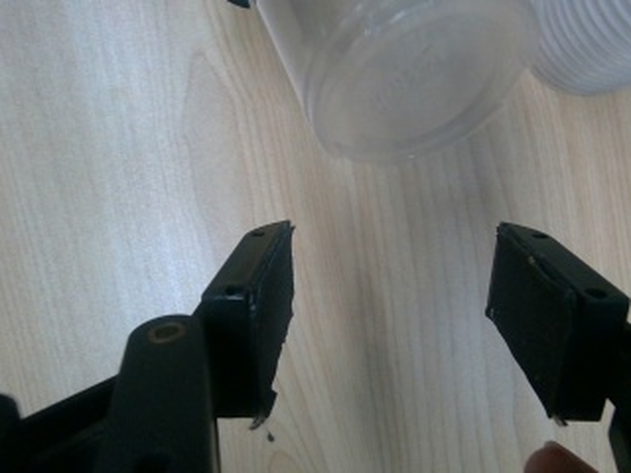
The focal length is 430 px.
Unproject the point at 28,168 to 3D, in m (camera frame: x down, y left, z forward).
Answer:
(-0.027, 0.115, 0.181)

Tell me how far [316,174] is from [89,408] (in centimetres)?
13.4

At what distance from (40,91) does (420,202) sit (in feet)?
0.532

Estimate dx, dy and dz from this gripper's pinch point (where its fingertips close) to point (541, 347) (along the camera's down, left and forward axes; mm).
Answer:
(15, -24, -34)

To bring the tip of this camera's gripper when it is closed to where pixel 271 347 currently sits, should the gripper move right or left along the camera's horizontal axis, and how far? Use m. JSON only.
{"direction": "left", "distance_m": 0.027}

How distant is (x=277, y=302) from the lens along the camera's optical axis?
8.9 centimetres

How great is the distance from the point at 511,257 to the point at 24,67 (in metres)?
0.194

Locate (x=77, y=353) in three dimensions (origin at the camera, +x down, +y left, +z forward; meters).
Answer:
(0.049, 0.099, 0.188)

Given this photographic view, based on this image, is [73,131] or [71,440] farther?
[73,131]

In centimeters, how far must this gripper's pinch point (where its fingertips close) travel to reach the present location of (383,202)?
8.0

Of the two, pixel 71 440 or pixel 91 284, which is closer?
pixel 71 440

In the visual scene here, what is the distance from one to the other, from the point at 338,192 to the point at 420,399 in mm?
103

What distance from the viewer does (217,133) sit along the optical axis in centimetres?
18.3

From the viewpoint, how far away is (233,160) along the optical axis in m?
0.184

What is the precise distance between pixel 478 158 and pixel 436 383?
4.14 inches

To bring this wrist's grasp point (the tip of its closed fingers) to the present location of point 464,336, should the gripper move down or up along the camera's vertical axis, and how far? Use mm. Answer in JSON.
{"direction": "down", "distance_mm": 40}

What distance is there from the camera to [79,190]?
0.600 feet

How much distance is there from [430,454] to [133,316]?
14.8 centimetres

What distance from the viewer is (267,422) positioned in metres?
0.193

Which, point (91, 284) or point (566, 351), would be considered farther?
point (91, 284)

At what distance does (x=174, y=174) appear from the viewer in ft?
0.602

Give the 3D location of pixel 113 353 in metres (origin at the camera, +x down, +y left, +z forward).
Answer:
(0.050, 0.085, 0.188)

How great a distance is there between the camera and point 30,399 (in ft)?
0.617

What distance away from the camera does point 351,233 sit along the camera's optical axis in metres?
0.188

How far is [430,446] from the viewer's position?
19.7 centimetres
